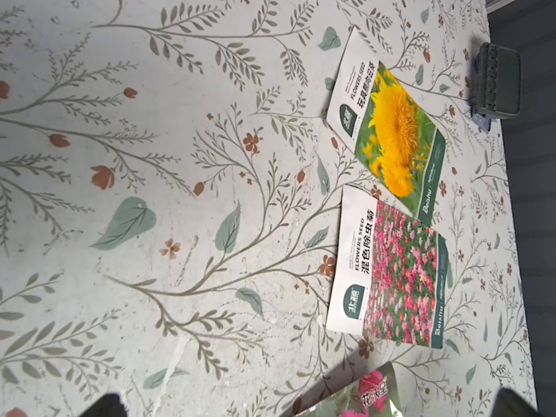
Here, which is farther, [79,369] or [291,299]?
[291,299]

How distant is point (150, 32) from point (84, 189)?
95 millimetres

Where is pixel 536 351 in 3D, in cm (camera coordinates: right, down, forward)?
(41.9, 21.6, 56.5)

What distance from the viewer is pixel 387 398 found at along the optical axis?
0.270m

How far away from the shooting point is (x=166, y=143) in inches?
8.50

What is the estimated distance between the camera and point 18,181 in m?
0.172

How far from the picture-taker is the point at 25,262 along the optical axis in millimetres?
170

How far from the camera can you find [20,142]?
174mm

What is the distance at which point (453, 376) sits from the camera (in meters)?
0.379

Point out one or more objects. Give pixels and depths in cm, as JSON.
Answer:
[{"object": "pink-field packet", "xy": [397, 274], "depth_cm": 33.6}, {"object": "yellow-flower packet", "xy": [393, 131], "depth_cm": 35.8}]

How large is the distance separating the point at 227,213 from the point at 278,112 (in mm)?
84

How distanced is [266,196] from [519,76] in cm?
43.0

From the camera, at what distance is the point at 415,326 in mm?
346

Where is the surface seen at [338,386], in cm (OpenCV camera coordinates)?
(4.7, 12.7, 27.7)

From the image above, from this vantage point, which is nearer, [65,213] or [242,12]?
[65,213]

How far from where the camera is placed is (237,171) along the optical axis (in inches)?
9.56

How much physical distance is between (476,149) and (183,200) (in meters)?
0.429

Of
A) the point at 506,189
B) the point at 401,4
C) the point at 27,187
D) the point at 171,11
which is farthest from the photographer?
the point at 506,189
